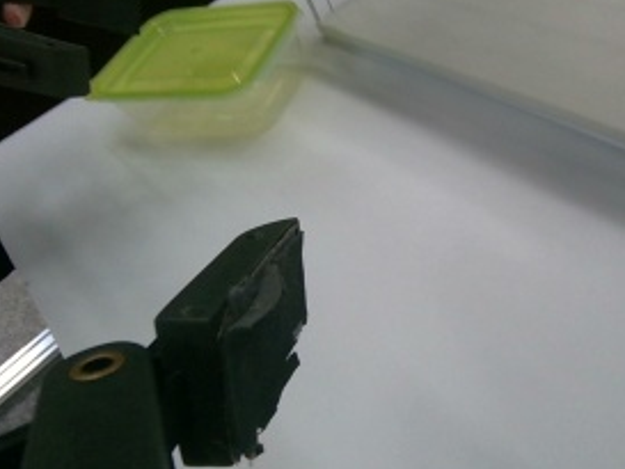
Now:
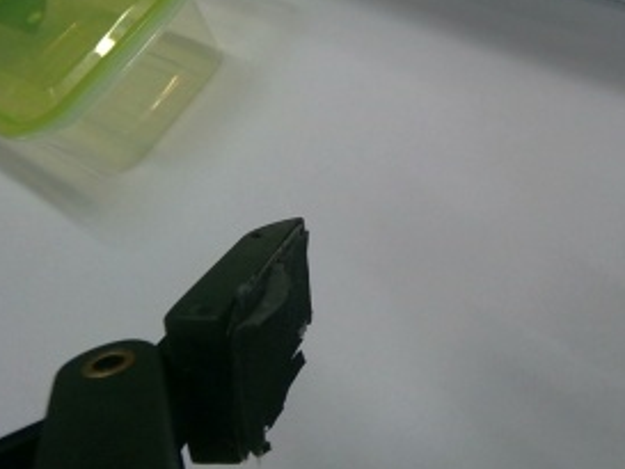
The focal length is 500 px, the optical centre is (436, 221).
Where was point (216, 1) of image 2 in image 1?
[328, 131]
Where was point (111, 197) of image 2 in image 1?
hidden
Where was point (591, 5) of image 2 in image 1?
out of view
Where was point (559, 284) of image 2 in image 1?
[612, 413]
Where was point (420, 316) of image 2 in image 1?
[493, 427]
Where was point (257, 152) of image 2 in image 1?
[359, 267]
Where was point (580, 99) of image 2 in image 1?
out of view
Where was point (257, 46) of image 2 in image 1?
[361, 174]
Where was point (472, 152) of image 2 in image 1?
[540, 287]
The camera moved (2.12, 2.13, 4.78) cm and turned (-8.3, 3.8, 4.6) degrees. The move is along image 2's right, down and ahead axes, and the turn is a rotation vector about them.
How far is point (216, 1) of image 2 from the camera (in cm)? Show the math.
In image 1: (328, 131)
Lens distortion: small
With the camera's turn undone = (328, 131) rotated by (8.3, -3.8, -4.6) degrees = (278, 62)
Disparity in x = 278 − 216 = 62 px
Pixels from centre = 278 − 436 = -158 px
Depth = (focal length × move right − pixels from centre × move ahead) ÷ disparity = (500 × 2.12 − (-158) × 4.78) ÷ 62 = (1060 − (-755.24)) ÷ 62 = 1815.24 ÷ 62 = 29.3 cm
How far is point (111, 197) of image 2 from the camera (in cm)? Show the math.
In image 1: hidden, so can't triangulate
Estimated depth ≈ 23.6 cm
